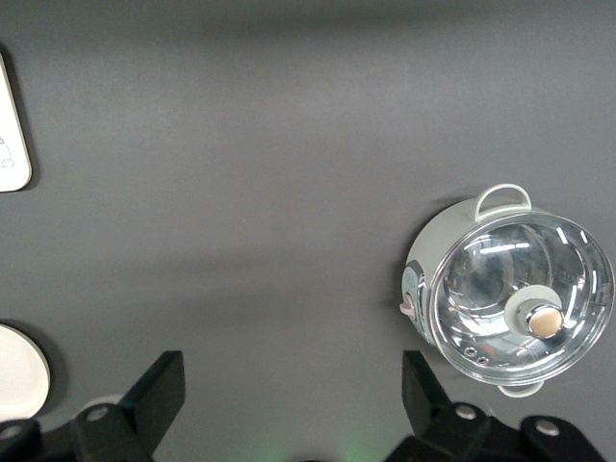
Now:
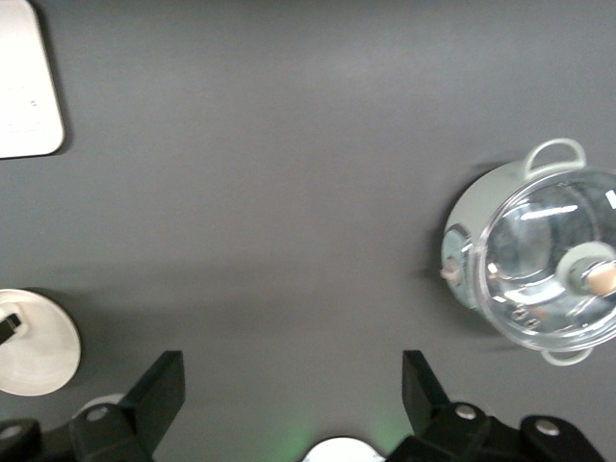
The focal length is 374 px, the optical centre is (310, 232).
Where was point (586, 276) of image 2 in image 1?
[529, 318]
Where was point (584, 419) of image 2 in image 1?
hidden
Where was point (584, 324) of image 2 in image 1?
[533, 360]
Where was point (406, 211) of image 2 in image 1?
[369, 244]
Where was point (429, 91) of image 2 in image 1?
[389, 130]
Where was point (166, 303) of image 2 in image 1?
[135, 333]
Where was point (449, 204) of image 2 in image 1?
[409, 238]
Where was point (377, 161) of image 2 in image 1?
[340, 196]
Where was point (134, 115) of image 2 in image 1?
[101, 153]
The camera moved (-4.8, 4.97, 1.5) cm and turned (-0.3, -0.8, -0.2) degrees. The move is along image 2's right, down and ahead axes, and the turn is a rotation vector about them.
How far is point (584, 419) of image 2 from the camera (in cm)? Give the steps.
In image 1: hidden, so can't triangulate
Depth: about 67.7 cm
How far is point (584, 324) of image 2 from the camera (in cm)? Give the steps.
In image 1: (533, 360)
Lens distortion: small
Corrected for the turn = (533, 360) rotated by (0.3, 0.8, 0.2) degrees = (539, 360)
Shift in x = 539 - 584 = -45 px
Pixels from centre = 539 - 310 = 229 px
Depth = (focal length * move right - pixels from centre * move ahead) / shift = (374 * (-4.8) - 229 * 1.5) / (-45) = (-1795.2 - 343.5) / (-45) = -2138.7 / (-45) = 47.5 cm
